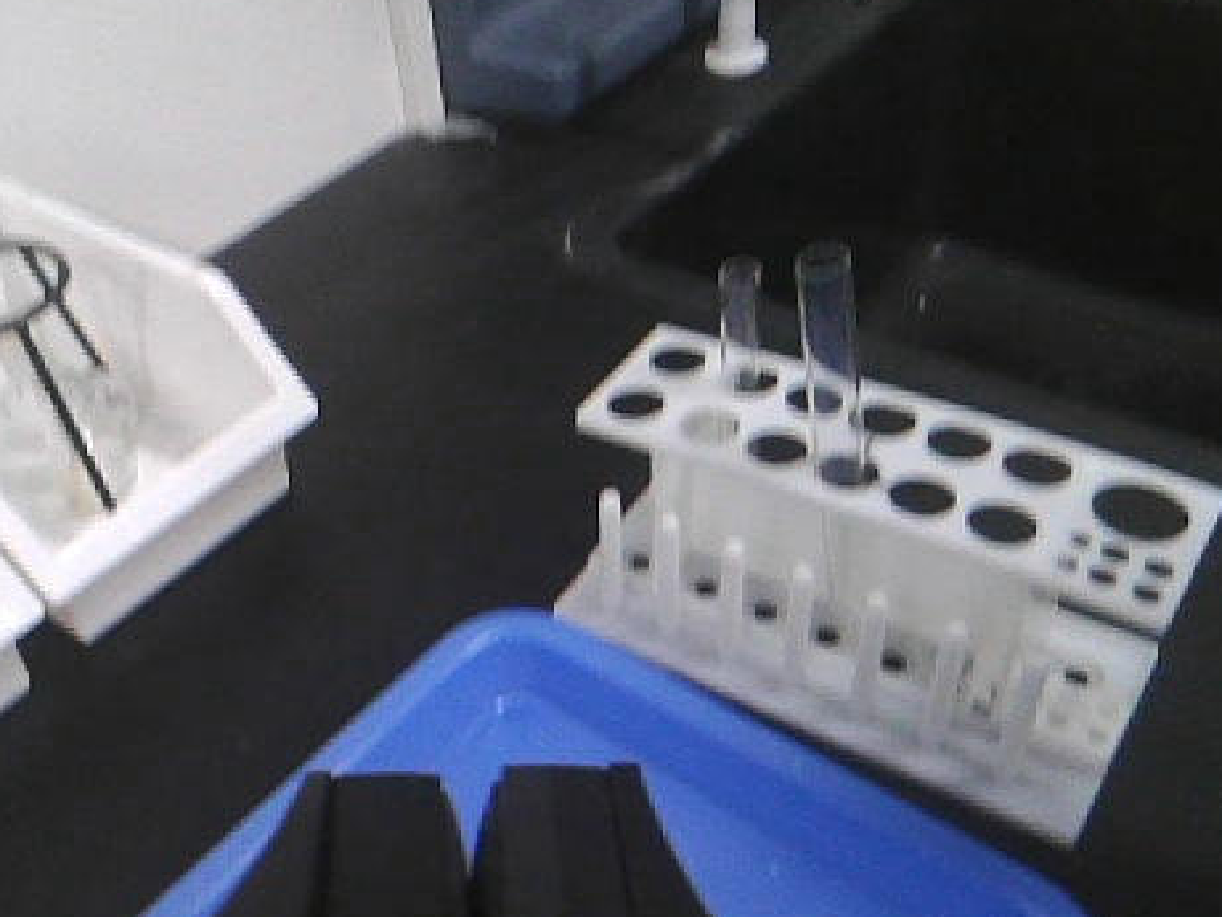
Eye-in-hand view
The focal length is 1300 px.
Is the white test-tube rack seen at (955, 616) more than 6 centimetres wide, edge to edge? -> yes
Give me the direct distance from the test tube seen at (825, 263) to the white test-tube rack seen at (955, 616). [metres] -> 0.133
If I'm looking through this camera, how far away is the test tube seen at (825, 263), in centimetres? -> 43.6
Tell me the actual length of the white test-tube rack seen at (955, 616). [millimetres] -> 241
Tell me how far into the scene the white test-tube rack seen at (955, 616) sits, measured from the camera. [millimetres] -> 460
